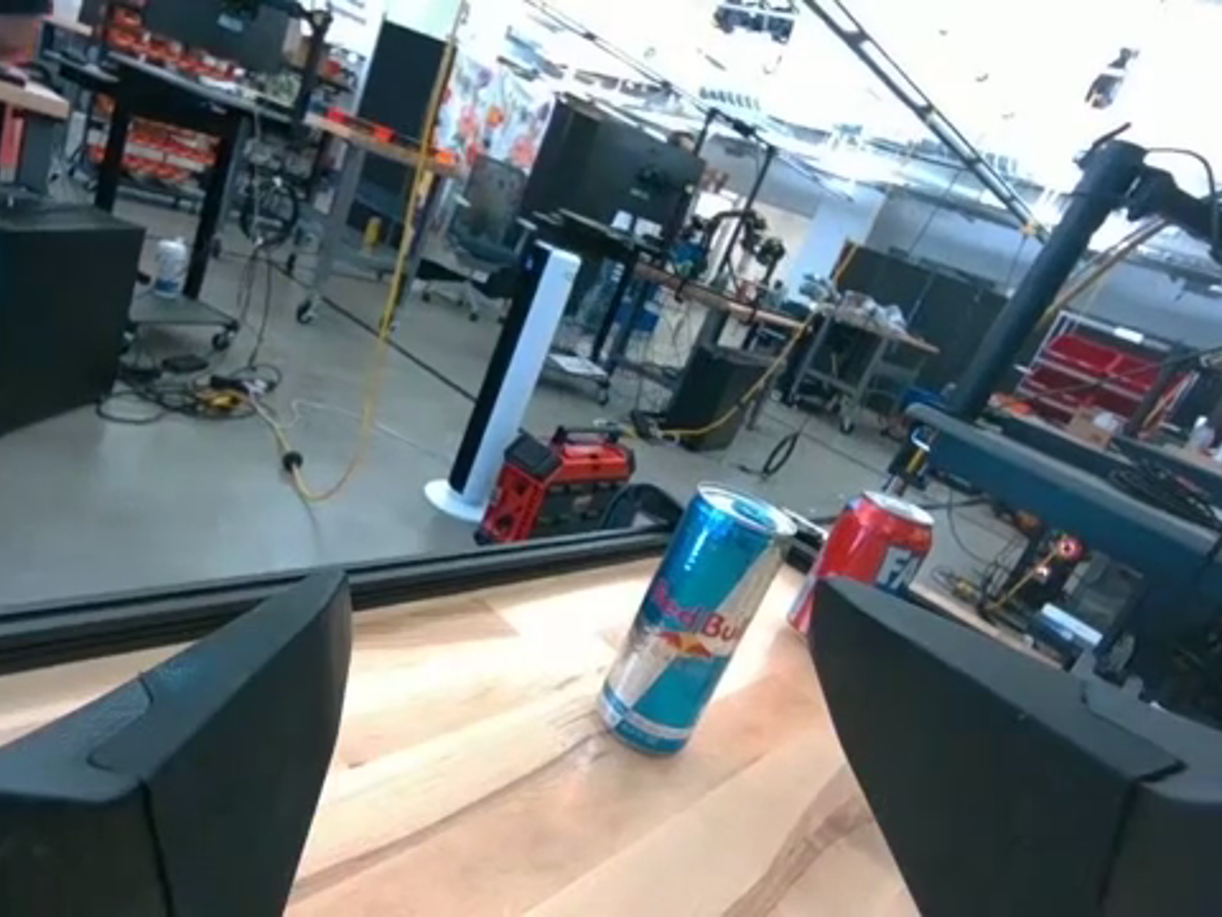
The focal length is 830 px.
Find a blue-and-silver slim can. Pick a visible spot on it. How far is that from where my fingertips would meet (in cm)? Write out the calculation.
Where the fingertips would meet: at (585, 611), depth: about 11.0 cm
Blue-and-silver slim can: at (691, 620), depth: about 39.0 cm
Ahead = object depth - fingertip depth = 39.0 - 11.0 = 28.0 cm
Right of the fingertips: about 7.6 cm
Down from the fingertips: about 5.3 cm
Total distance = sqrt(ahead^2 + right^2 + down^2) = sqrt(28.0^2 + 7.6^2 + 5.3^2) = 29.5 cm
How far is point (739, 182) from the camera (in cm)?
509.8
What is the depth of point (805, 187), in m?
4.922
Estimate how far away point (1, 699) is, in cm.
30.4
